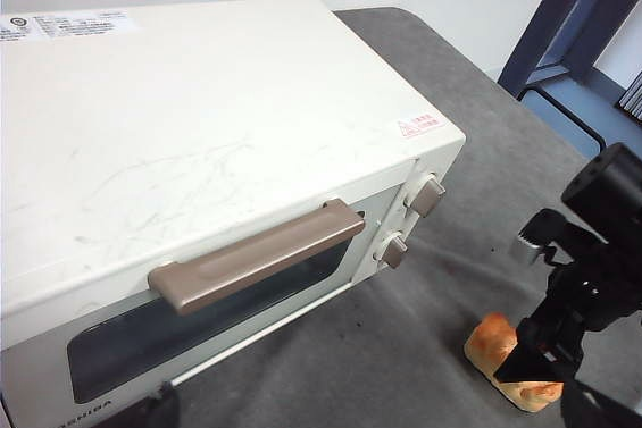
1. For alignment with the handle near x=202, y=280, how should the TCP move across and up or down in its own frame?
8.8 cm left, then 2.5 cm down.
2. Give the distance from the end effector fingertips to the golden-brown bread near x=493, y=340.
42.0 cm.
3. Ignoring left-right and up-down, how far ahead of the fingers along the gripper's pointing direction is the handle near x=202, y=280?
14.1 cm.
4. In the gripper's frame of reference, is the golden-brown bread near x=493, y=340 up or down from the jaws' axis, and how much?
17.6 cm down.
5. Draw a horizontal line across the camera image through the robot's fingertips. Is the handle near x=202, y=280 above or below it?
Above.
